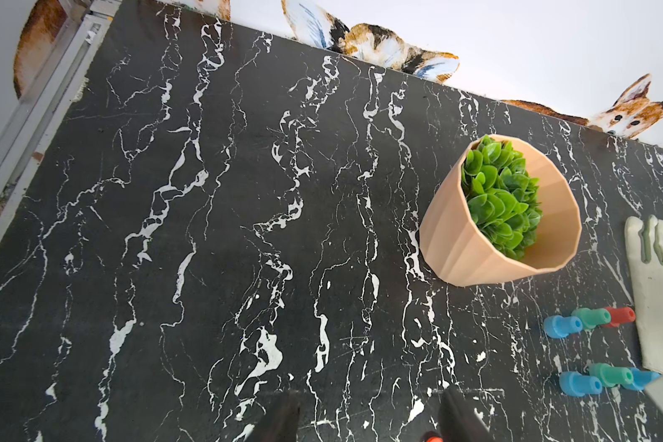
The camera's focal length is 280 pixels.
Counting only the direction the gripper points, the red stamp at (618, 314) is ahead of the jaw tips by 22.8 cm.
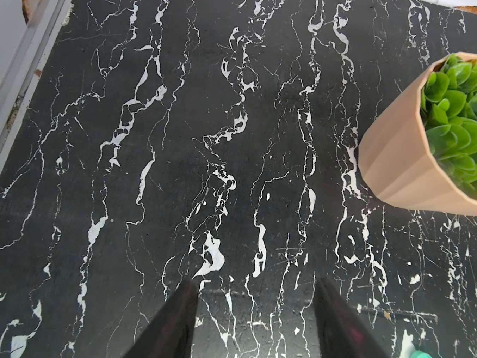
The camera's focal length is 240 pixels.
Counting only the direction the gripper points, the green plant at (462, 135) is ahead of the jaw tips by 11.0 cm.
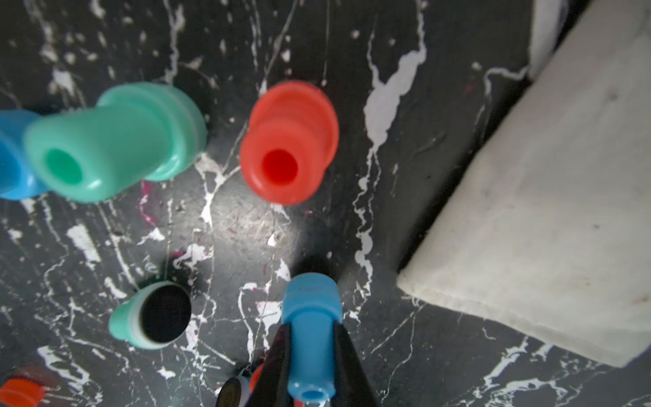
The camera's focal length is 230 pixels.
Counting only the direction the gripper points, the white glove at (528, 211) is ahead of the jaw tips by 1.3 cm.
